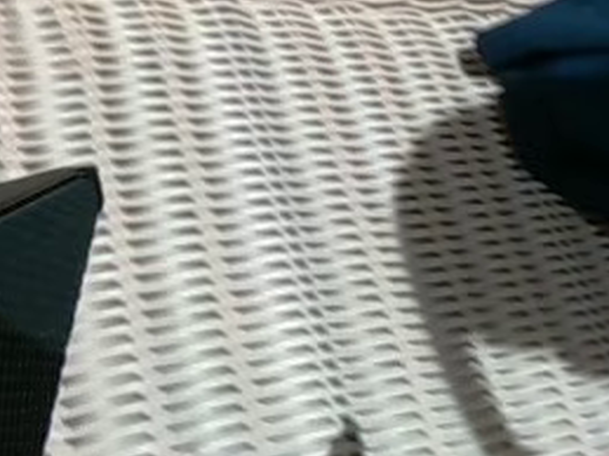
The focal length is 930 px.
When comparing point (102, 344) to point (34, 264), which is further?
point (102, 344)

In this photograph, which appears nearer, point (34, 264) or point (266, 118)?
point (34, 264)

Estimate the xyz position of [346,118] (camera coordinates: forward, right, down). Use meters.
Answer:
(0.309, 0.015, -0.037)

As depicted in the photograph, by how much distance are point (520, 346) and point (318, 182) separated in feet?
0.275

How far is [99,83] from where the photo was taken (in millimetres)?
275

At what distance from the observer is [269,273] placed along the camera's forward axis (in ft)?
0.898

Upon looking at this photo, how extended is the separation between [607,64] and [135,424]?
0.200 m

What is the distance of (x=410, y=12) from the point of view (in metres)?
0.343

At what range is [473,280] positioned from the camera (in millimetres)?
302

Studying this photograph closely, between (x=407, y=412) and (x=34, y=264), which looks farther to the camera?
(x=407, y=412)

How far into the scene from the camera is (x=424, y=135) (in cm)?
32.0

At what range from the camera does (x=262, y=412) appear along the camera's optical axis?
256mm

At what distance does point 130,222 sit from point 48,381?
0.164 m

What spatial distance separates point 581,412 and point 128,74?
0.177 meters

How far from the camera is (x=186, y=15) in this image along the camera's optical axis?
0.977 feet

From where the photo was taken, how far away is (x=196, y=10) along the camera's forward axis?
0.300 meters

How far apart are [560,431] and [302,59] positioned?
14.7 centimetres

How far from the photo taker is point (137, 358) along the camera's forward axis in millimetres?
248

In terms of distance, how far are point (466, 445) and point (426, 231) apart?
0.068 metres

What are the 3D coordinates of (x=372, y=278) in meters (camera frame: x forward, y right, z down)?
(0.287, 0.021, 0.015)

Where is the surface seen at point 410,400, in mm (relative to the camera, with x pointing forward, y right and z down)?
(275, 31, 50)
